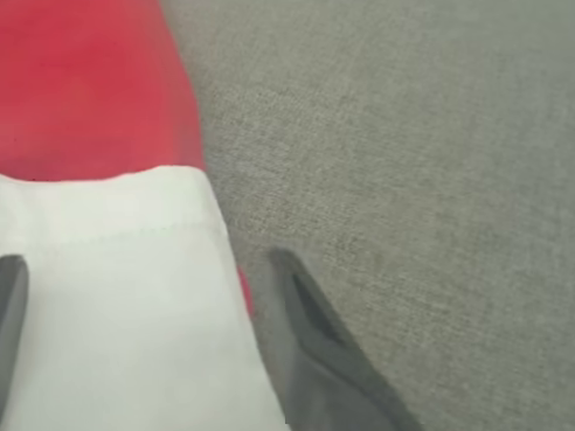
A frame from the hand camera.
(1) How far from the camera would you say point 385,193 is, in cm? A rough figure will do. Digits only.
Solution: 18
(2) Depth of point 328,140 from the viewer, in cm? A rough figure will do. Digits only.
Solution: 19
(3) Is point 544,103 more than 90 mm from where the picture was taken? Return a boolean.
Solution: true
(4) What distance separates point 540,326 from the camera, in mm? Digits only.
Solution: 157
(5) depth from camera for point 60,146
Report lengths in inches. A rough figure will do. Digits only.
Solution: 6
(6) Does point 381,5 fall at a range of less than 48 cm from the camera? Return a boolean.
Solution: true
